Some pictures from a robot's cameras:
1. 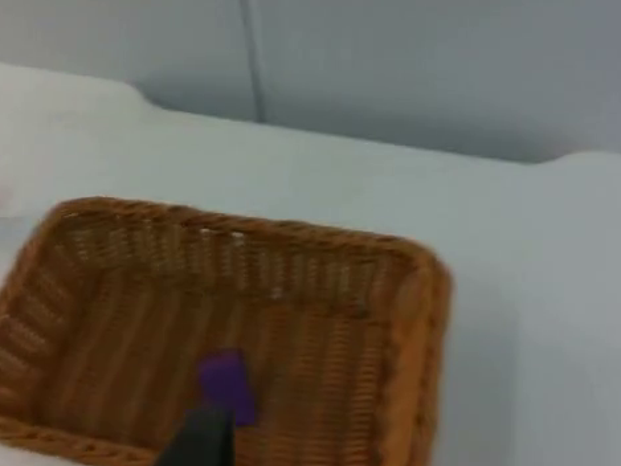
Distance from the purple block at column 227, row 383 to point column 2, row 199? About 29.5 centimetres, straight-line.
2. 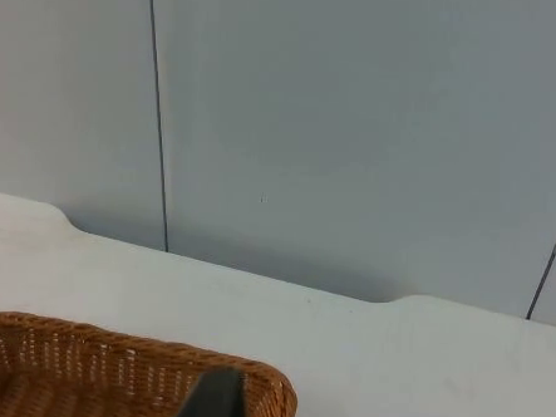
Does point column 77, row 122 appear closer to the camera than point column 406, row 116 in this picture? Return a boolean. false
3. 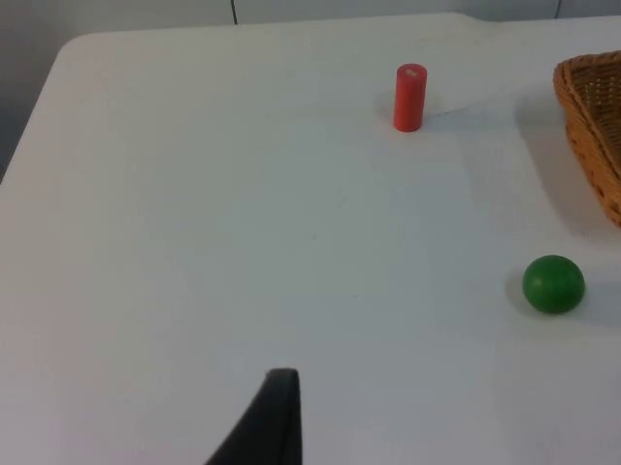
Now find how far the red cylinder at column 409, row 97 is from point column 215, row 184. Around 20.5 centimetres, point to point.
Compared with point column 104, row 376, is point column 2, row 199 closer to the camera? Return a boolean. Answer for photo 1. false
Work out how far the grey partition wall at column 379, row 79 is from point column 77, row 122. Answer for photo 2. roughly 32.7 centimetres
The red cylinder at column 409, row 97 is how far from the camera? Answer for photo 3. The camera is 57.7 centimetres from the red cylinder at column 409, row 97.
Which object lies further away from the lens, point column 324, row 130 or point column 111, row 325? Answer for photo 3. Looks like point column 324, row 130.
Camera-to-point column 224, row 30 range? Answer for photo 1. Estimated at 70.6 centimetres.
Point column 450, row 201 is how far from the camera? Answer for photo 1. The depth is 66.4 centimetres.
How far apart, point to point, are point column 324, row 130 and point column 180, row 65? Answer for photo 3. roughly 21.0 centimetres
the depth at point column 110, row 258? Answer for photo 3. It's 51.1 centimetres away.
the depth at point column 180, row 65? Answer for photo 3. Maybe 70.3 centimetres.
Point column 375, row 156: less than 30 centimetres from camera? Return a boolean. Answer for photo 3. false
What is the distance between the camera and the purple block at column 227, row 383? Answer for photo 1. About 52.0 centimetres.
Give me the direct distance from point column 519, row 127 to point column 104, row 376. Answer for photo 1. Best guess: 39.8 centimetres.
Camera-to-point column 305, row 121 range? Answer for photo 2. Somewhere near 71.1 centimetres.
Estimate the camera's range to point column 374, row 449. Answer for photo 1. Somewhere near 51.1 centimetres.
